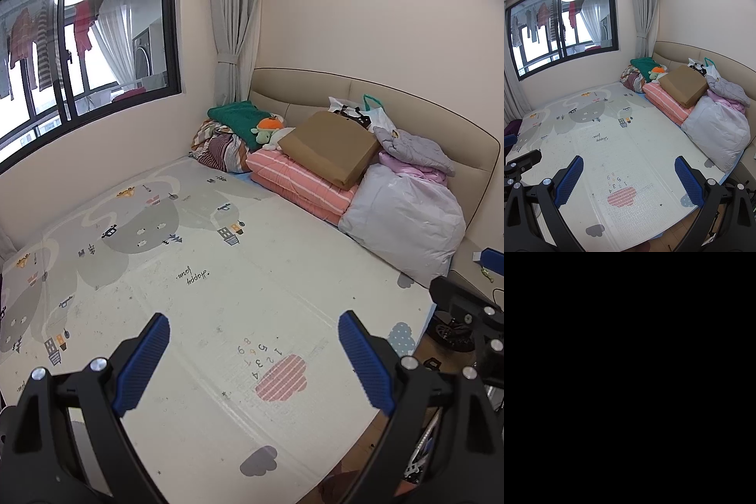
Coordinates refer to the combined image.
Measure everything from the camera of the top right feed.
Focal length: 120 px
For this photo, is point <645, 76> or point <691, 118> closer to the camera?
point <691, 118>
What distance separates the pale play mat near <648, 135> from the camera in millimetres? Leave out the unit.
870
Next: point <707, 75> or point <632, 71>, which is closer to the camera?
point <707, 75>
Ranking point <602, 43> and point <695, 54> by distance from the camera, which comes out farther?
point <602, 43>
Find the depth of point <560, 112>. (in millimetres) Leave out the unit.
1161
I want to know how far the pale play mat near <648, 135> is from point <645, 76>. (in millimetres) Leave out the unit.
752
